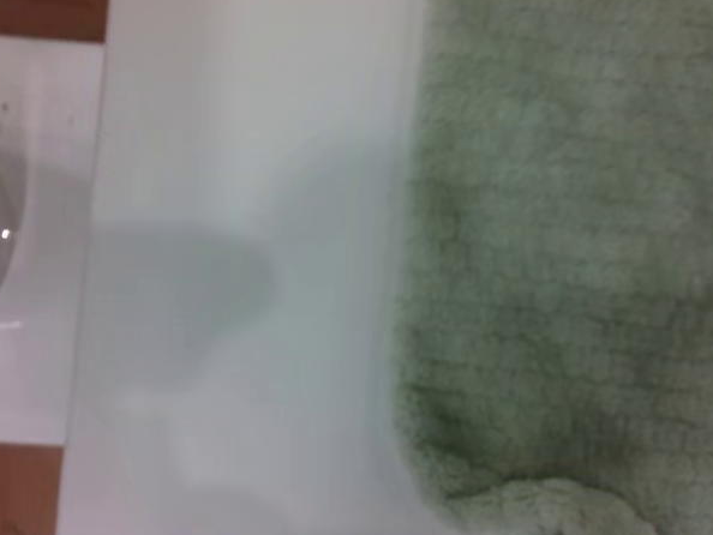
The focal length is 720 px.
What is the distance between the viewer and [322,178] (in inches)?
8.50

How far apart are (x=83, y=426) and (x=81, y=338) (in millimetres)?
26

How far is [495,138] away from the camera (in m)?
0.217

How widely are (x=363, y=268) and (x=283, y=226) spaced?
27 millimetres

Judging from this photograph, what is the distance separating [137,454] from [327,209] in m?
0.092

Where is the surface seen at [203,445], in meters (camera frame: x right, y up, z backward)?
(-0.046, -0.053, -0.217)

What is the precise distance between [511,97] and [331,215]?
0.210ft

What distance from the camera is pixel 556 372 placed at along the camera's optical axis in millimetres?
218

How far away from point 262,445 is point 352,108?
0.342ft

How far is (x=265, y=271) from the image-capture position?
0.217 m

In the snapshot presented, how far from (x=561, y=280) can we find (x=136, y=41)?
14.4 centimetres

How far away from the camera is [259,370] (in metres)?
0.218

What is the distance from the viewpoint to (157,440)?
0.711 ft

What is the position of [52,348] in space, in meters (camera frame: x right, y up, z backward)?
(-0.089, -0.024, -0.215)

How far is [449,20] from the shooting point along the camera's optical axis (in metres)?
0.215

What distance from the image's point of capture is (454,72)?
0.707 feet

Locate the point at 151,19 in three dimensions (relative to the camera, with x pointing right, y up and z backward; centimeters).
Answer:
(-6.0, 7.2, -21.4)

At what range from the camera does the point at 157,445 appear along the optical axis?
0.711ft
